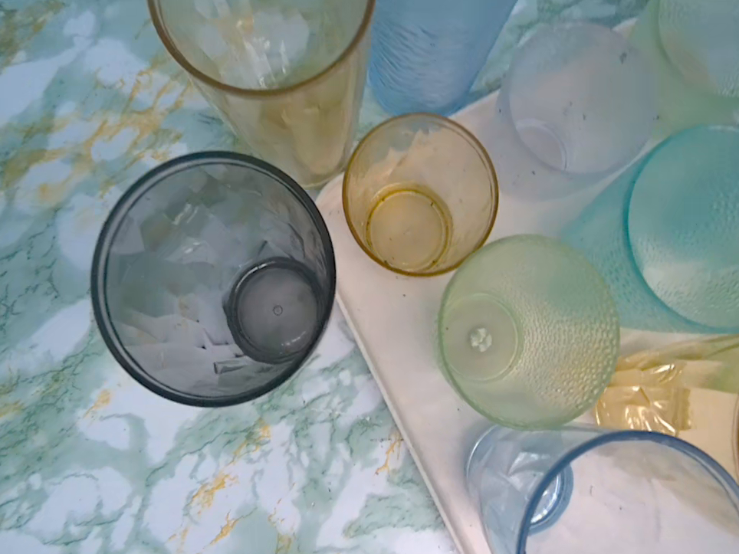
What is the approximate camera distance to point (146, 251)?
0.203 metres

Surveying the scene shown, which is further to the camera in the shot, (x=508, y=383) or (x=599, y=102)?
(x=599, y=102)

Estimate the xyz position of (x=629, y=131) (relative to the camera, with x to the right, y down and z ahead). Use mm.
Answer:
(124, -64, 248)

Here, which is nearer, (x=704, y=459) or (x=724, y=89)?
(x=704, y=459)

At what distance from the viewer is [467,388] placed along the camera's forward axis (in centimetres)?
21.0

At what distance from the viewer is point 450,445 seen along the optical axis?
0.301m

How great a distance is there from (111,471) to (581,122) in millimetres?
313

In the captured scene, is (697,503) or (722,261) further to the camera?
(722,261)

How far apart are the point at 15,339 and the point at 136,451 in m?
0.098

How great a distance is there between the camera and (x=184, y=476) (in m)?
0.301

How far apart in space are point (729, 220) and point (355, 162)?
0.518 ft

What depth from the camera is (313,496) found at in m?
0.300

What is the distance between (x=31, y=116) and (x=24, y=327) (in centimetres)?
12.4

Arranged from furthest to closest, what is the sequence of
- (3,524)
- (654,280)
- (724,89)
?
(3,524) > (724,89) > (654,280)

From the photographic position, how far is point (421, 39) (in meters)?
0.236

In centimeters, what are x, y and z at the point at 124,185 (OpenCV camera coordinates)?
(-15.2, -5.3, 32.5)

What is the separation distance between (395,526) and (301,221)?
0.193 meters

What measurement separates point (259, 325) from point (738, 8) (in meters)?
0.292

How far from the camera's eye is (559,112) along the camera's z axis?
249 millimetres

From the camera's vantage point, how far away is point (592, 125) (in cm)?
24.8

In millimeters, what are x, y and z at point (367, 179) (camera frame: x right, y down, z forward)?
(0, -46, 268)

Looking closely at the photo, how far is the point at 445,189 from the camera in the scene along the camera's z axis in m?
0.300

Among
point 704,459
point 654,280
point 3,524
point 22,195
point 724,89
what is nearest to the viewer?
point 704,459
